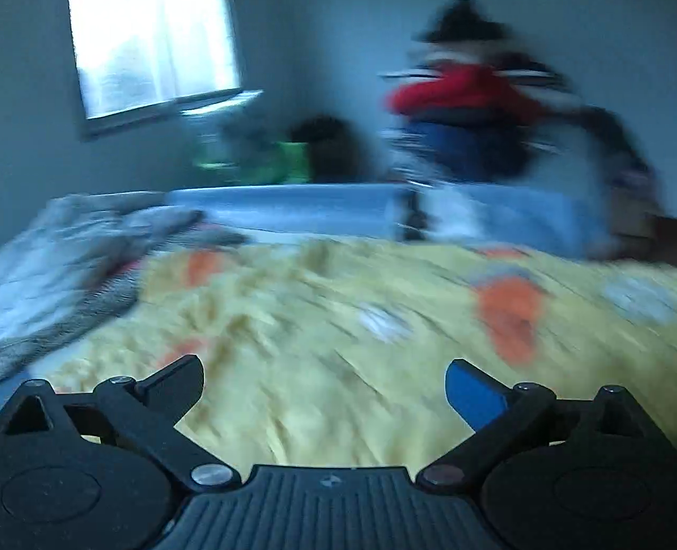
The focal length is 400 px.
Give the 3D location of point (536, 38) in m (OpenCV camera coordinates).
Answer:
(1.091, -1.275, 1.665)

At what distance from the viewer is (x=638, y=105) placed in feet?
4.91

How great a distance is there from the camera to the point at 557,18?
5.059ft

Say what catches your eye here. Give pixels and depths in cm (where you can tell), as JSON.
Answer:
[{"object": "grey patterned blanket", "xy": [43, 283], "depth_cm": 67.7}, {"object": "yellow bedspread", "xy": [335, 347], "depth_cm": 42.2}, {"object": "window", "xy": [154, 45]}]

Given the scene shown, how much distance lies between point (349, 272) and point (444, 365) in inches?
9.51

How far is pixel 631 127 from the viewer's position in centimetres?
157.3

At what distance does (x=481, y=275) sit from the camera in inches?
19.93

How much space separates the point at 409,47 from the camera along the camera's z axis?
2090 millimetres

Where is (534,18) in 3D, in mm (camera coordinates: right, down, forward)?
(1078, -1383, 1609)

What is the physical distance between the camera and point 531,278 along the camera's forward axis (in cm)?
47.7

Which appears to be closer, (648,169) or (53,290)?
(53,290)

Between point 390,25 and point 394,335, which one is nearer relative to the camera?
point 394,335

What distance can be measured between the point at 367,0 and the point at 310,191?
183.6 centimetres

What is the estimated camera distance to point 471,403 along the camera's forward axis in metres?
0.12

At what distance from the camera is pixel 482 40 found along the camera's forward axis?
152.8cm

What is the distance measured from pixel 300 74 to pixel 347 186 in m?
2.03

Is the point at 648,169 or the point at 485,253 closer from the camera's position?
the point at 485,253

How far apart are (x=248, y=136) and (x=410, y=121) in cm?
88.2
